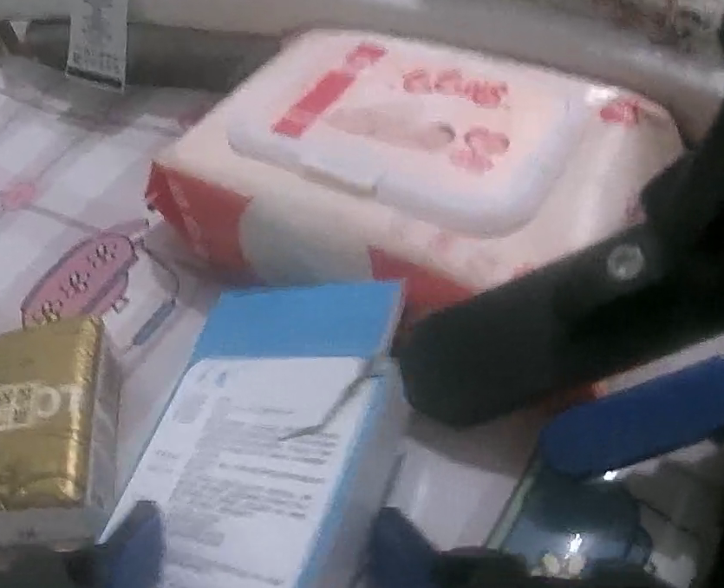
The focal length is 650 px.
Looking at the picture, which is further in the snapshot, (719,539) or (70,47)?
(70,47)

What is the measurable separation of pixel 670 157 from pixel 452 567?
172 millimetres

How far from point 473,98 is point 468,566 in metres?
0.160

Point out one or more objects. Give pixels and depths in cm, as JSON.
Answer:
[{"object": "pink wipes pack", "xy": [418, 169], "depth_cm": 19.1}, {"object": "gold packet", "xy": [28, 421], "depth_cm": 17.6}]

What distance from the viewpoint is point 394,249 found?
0.584 ft

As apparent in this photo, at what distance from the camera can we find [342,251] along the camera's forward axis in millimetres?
187

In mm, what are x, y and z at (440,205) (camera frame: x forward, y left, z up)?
(180, -22, 25)

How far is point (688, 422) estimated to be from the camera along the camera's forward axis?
121mm

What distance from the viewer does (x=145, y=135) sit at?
0.319 m

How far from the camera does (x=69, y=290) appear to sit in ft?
0.824

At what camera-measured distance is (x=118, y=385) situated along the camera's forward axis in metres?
0.212

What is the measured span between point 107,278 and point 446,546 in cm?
17.2

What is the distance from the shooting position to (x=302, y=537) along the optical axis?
0.124 meters

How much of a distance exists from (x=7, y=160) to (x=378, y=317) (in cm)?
27.7

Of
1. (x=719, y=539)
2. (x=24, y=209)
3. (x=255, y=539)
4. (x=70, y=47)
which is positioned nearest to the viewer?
(x=255, y=539)

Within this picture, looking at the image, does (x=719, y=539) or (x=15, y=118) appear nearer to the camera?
(x=719, y=539)

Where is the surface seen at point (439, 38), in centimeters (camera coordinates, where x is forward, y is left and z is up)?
(25.2, -3.4, 10.5)

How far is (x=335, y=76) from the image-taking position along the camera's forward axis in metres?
0.229
